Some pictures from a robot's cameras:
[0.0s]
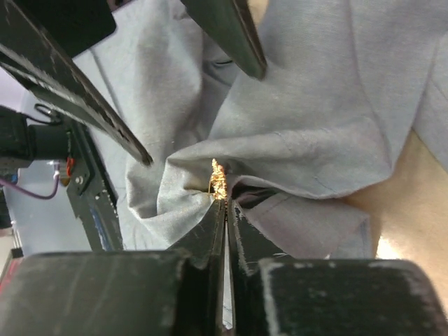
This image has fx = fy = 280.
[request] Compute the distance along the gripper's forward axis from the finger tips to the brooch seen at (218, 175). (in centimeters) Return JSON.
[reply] {"result_cm": 1.6}
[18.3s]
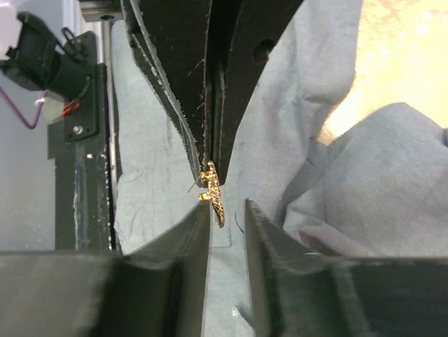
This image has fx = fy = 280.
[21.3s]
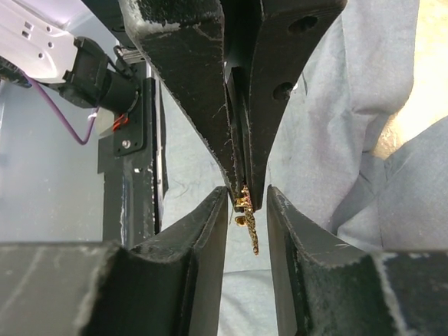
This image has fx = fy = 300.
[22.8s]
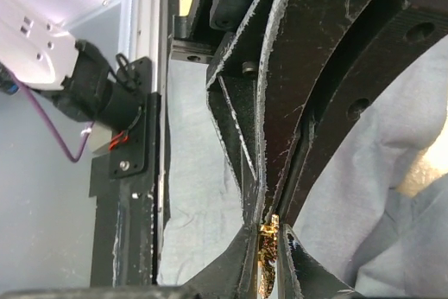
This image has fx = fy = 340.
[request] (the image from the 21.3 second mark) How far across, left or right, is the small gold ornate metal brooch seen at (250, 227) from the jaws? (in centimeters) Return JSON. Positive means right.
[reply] {"right_cm": 0.2}
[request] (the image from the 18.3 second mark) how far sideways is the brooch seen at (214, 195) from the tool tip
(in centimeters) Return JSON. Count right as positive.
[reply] {"right_cm": -0.6}
